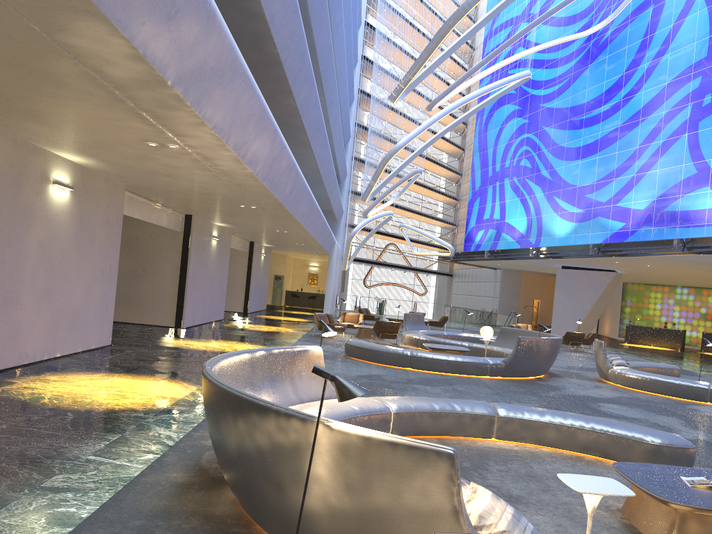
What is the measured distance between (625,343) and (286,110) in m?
26.0

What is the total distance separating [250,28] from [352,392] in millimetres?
11080

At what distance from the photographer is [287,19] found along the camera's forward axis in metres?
11.1

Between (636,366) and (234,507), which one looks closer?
(234,507)

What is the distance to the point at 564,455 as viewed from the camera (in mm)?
7208

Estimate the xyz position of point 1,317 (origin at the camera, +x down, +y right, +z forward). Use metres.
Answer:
(0.43, -5.18, 9.00)

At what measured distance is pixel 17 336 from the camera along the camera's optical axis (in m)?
9.48

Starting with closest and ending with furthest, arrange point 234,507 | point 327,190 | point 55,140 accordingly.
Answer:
point 234,507 → point 55,140 → point 327,190

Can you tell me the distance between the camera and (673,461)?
6.64 m

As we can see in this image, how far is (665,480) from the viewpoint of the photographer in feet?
16.5

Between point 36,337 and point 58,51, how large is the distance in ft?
20.5

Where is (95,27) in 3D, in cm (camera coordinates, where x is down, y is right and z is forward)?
(-192, -192, 454)

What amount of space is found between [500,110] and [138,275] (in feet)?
98.0

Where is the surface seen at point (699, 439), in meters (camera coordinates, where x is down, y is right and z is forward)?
(2.19, 4.96, 8.90)

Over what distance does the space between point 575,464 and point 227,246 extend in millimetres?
18501

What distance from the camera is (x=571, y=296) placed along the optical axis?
3554 centimetres

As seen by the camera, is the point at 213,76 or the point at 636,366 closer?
the point at 213,76

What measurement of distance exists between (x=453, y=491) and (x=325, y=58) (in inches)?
733

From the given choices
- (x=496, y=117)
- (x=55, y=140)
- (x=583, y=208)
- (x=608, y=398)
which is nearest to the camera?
(x=55, y=140)

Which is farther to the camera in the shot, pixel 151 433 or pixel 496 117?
pixel 496 117

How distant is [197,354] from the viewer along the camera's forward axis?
42.6 feet

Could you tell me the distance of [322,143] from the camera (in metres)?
20.8

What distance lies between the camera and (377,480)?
10.4 ft
